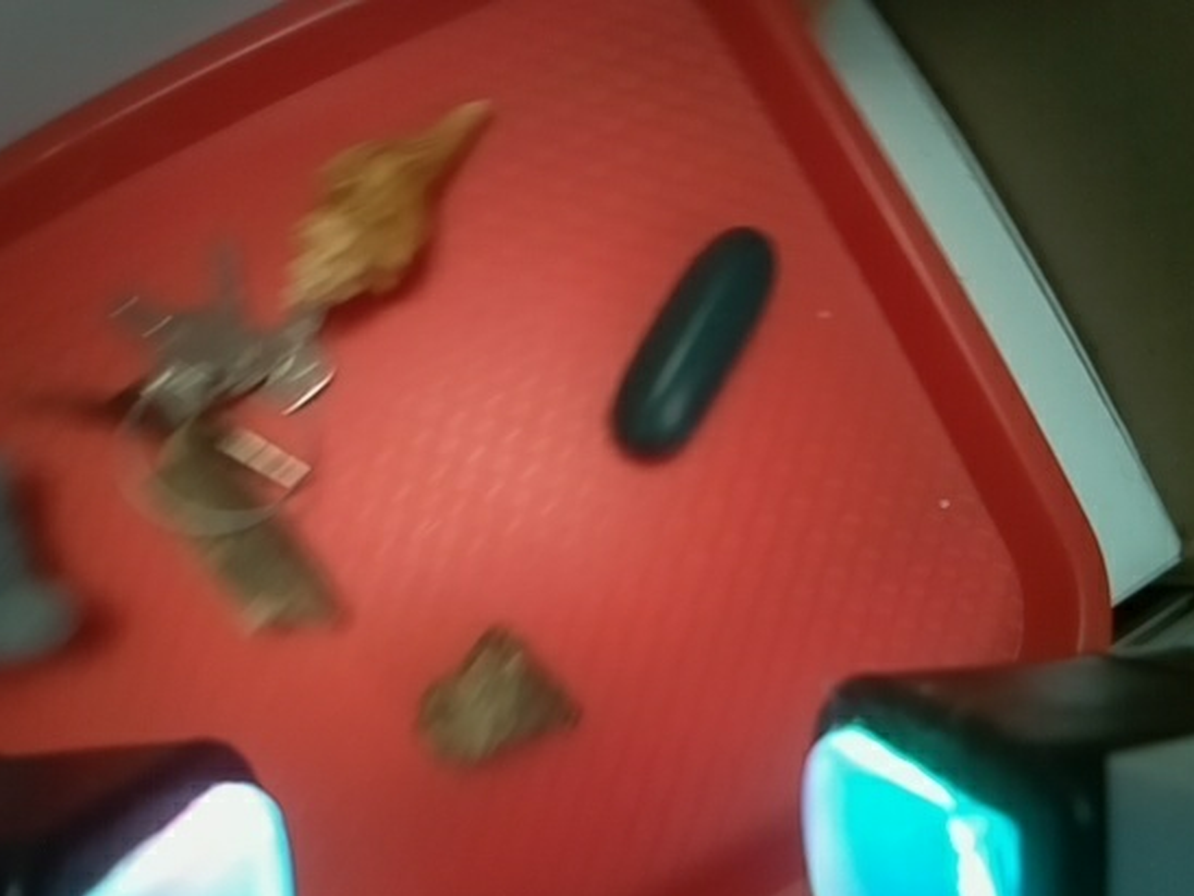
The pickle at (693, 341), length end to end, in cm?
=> about 7.9 cm
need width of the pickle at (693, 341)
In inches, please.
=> about 1.1 in
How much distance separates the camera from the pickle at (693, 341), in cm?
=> about 21.4 cm
